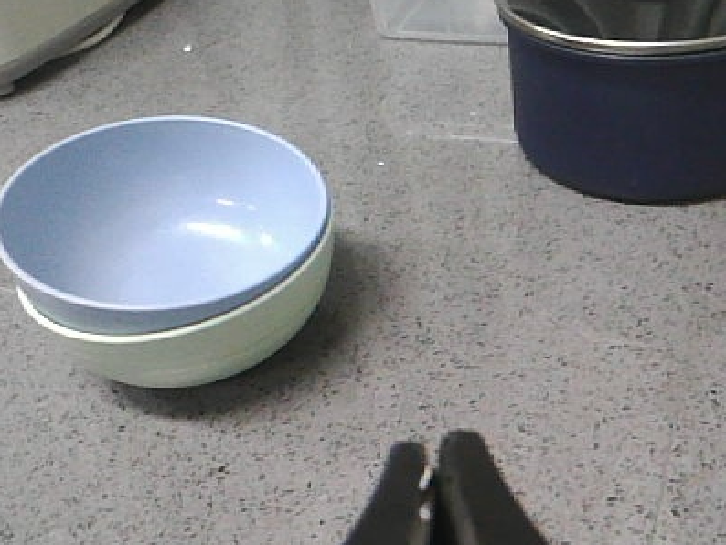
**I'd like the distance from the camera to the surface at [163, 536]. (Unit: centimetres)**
34.2 centimetres

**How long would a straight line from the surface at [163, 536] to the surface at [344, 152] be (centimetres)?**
26.7 centimetres

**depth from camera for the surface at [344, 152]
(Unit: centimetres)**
53.9 centimetres

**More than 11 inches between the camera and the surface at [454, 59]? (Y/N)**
Y

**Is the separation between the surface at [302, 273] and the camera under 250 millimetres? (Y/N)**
N

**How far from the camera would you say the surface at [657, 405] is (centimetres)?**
34.9 centimetres

